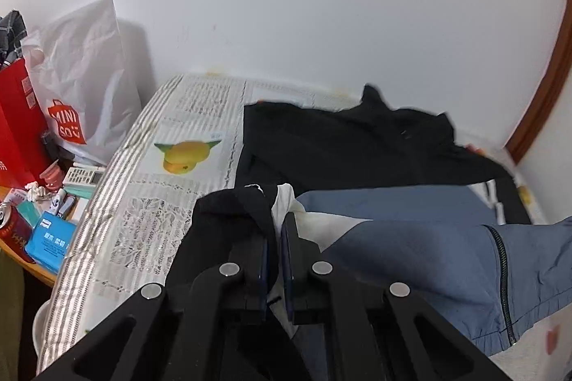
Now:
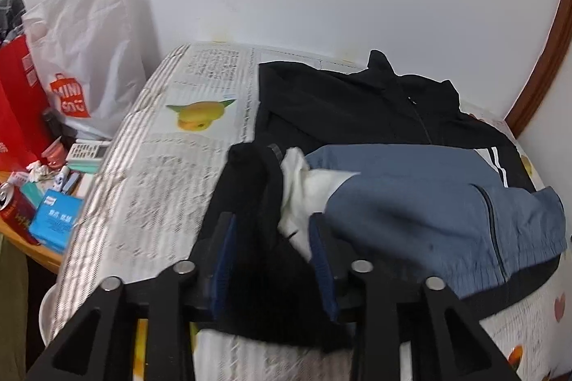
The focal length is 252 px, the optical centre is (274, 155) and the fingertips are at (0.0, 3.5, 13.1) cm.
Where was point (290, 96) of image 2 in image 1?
[274, 138]
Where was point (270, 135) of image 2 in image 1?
[251, 180]
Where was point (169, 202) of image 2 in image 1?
[152, 244]
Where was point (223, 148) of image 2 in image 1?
[205, 193]
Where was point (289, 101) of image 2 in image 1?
[272, 144]
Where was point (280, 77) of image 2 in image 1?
[266, 118]
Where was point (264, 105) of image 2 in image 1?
[247, 148]
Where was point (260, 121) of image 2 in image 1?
[241, 165]
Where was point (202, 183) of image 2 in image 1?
[184, 227]
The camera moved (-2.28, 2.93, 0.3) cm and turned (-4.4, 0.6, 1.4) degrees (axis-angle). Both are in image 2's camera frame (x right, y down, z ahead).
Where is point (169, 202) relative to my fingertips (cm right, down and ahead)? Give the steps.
Match in image 1: (152, 244)
Lens distortion: too large to triangulate
Depth ≈ 21.1 cm
Right of the camera ≈ -9.5 cm
Down from the camera ≈ 4.3 cm
Offset = (right, down, depth) − fingertips = (-9.5, 4.3, 21.1) − (0.0, 3.5, 13.1) = (-9.5, 0.8, 8.0) cm
Between the fingers? no
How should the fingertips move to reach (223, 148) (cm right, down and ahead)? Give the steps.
Match in image 1: (205, 193)
Lens distortion: small
Corrected for the turn = (205, 193) rotated by (4.4, -0.6, -1.4) degrees = (203, 175)
Shift in y = 175 − 148 = 27 px
Pixels from centre = 175 − 155 = 20 px
Depth = (focal length × move down − pixels from centre × move ahead) / shift = (252 × 2.93 − 20 × 0.3) / 27 = (738.36 − 6) / 27 = 732.36 / 27 = 27.1 cm
Right of the camera = (x − centre x) × depth / focal length = (223 − 274) × 27.1 / 252 = -5.5 cm
Down from the camera = (y − centre y) × depth / focal length = (148 − 155) × 27.1 / 252 = -0.8 cm
Offset = (right, down, depth) − fingertips = (-5.5, -0.8, 27.1) − (0.0, 3.5, 13.1) = (-5.5, -4.3, 14.0) cm
Between the fingers? no
